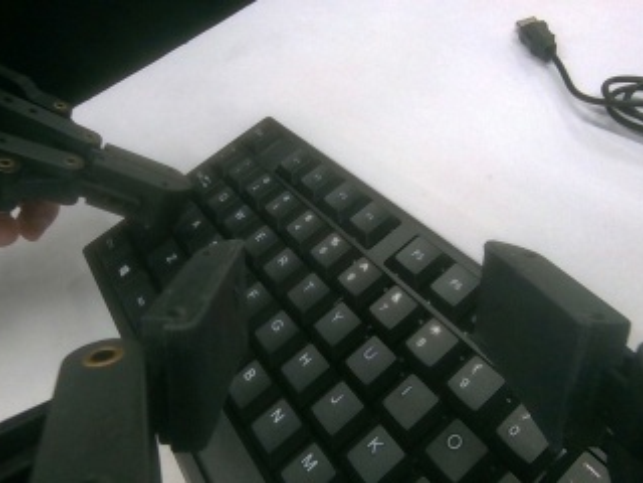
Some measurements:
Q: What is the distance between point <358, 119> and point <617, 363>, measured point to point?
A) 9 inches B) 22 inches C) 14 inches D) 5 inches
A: A
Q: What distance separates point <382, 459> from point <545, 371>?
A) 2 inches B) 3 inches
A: B
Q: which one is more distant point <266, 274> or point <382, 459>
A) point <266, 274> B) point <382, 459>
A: A
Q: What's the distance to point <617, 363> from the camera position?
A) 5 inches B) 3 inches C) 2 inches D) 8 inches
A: B
